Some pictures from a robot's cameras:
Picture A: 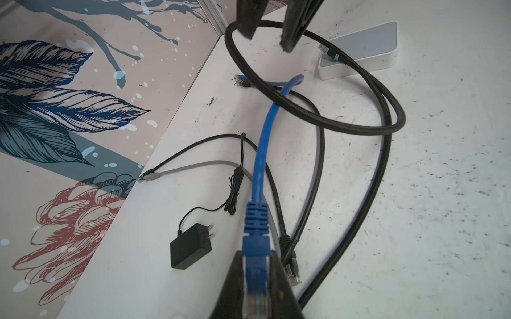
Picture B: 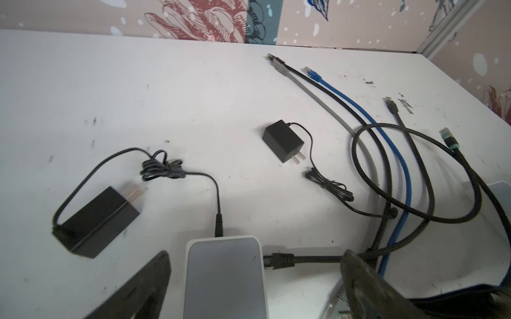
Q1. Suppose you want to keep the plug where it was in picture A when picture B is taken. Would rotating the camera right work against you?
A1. Yes.

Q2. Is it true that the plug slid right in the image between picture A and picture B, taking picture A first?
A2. No.

